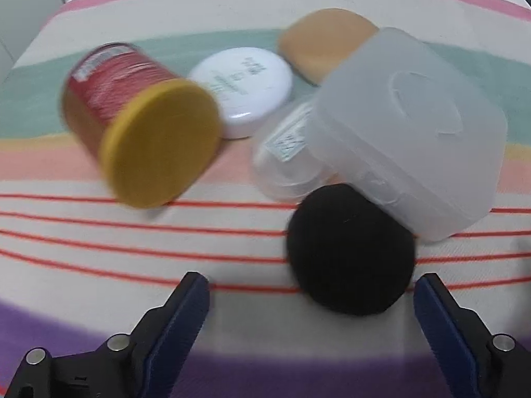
[request] If the robot pushed the black foam ball sideways toward the white round lid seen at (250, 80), would it push to the left or right, as seen by the camera?
1: left 2: right
[reply] 1
[request] Which direction would be a mistaken instruction for sliding from the black foam ball over to the white round lid in this image, left or right?
1: left 2: right
[reply] 2
[request] If this photo were turned upside down, which would then appear lower in it: the black foam ball or the white round lid?
1: the black foam ball 2: the white round lid
[reply] 2
[request] Sliding a ruler held flat across the picture from its bottom edge upward, which of the black foam ball or the white round lid does the ruler reach first?
1: the white round lid 2: the black foam ball
[reply] 2
